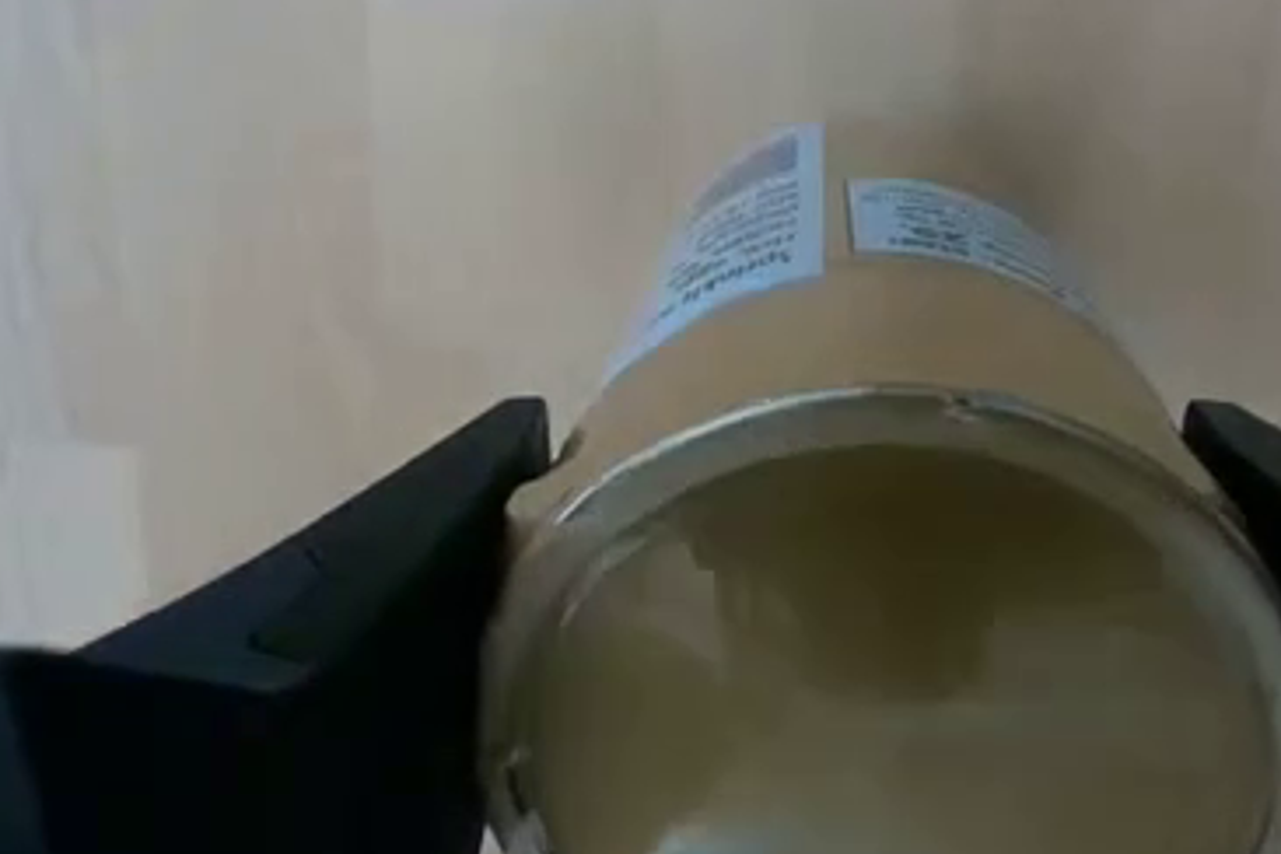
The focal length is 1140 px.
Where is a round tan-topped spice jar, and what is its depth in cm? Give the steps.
Pixel: (897, 617)
Endpoints: (512, 500), (1223, 500)
Size in the image = 1223 − 512 = 711 px
Actual size ≈ 4.9 cm
Depth = focal length × actual size ÷ size in the image = 1140 × 4.9 ÷ 711 = 7.9 cm
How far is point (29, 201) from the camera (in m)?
0.19
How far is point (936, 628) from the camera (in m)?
0.08
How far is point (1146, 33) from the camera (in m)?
0.17
